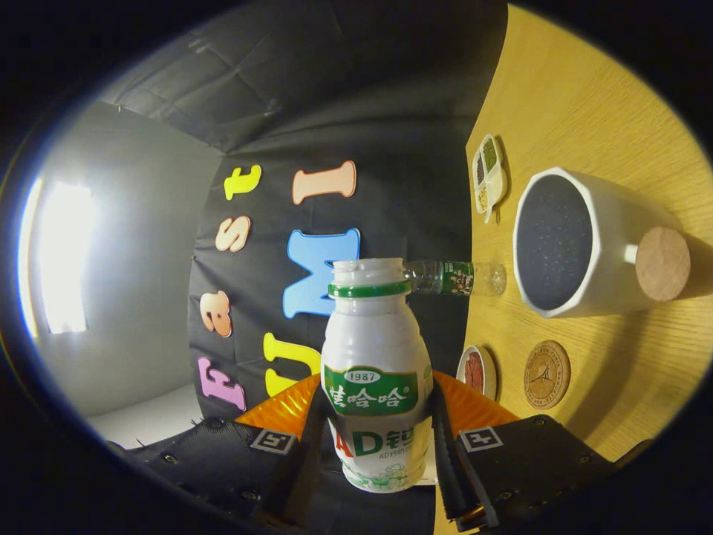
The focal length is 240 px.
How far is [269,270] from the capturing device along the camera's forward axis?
95.4 centimetres

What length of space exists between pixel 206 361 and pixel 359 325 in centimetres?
131.9

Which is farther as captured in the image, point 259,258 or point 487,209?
point 259,258

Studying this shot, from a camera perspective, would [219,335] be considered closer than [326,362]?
No

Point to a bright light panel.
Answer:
(59,255)

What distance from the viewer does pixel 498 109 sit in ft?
1.122

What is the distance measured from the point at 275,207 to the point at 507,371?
3.362 ft

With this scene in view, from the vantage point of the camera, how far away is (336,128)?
0.833 metres

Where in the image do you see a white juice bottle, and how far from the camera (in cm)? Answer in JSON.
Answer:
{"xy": [375, 371], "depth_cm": 9.0}

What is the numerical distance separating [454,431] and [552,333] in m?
0.223

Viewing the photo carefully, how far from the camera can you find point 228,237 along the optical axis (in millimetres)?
1054

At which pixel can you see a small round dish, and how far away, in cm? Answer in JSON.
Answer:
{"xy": [477, 370], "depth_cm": 35.9}

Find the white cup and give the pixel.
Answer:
(579, 245)

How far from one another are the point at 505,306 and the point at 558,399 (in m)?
0.222

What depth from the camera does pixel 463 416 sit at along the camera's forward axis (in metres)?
0.076

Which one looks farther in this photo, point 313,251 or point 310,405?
point 313,251

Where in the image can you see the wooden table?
(568, 89)

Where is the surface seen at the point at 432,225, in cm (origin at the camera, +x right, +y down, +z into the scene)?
(25.3, -16.4, 78.1)

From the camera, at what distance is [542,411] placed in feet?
0.539

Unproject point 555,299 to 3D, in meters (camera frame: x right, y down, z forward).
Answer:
(0.103, 0.018, 0.095)

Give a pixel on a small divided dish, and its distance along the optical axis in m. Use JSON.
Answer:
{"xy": [488, 175], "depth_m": 0.413}

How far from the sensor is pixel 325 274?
0.874 metres

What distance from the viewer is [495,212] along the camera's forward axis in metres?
0.431
